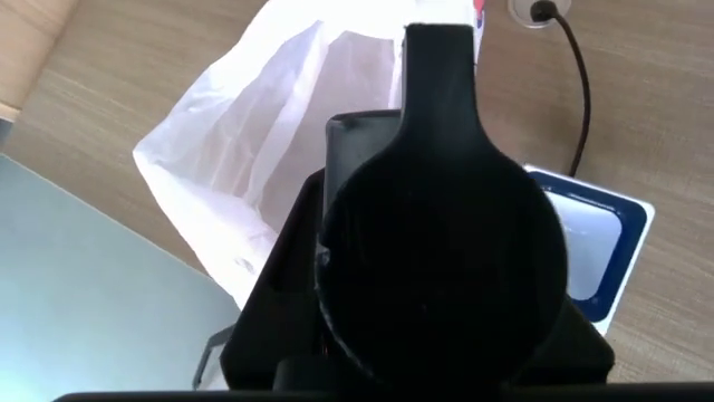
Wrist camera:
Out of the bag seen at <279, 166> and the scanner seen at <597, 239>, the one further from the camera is the bag.
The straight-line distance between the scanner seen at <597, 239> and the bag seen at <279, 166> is 28.0 centimeters.
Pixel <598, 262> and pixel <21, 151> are 66.5 centimeters apart.
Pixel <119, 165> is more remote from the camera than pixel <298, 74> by 8.2 centimeters.
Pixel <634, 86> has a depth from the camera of 31.9 centimeters.
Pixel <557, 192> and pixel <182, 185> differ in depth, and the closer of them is pixel <557, 192>.
